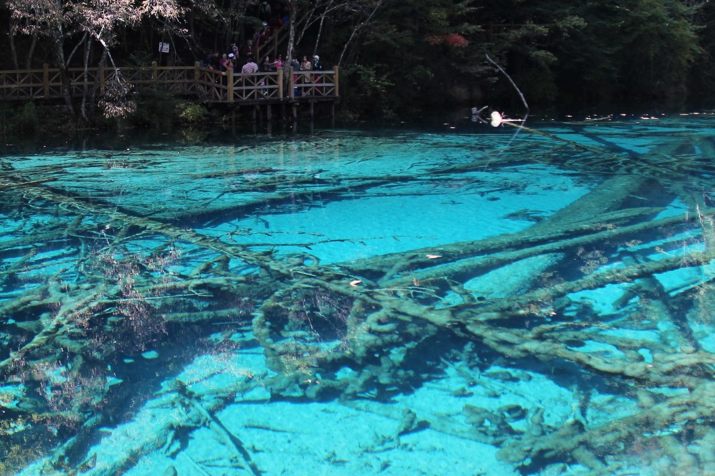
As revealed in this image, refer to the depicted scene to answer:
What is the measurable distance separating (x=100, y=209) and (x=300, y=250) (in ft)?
11.7

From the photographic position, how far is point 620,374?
674 centimetres

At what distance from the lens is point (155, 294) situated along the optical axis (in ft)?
27.5

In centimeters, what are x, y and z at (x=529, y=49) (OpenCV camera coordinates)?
(585, -651, 3069)

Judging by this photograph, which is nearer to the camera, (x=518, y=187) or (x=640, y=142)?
(x=518, y=187)

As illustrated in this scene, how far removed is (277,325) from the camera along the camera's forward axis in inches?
299

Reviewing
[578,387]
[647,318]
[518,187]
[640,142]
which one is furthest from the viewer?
[640,142]

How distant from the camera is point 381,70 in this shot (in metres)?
26.9

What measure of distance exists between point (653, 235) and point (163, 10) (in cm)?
1244

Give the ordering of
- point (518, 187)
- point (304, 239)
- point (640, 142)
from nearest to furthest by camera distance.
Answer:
point (304, 239), point (518, 187), point (640, 142)

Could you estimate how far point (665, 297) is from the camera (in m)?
8.70

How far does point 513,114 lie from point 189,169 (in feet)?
51.5

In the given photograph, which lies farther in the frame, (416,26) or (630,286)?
(416,26)

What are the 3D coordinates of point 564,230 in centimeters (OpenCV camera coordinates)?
(255, -10, 1132)

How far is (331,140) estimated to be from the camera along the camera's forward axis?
2107 cm

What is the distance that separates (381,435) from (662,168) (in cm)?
1252

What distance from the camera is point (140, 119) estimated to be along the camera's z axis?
866 inches

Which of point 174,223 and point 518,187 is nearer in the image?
point 174,223

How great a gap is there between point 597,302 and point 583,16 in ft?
86.4

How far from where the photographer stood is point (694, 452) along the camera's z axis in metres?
5.55

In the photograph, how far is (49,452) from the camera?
208 inches

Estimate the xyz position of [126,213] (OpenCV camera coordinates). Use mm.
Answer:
(-3188, -332, 11842)

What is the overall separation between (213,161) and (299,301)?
9.07 m
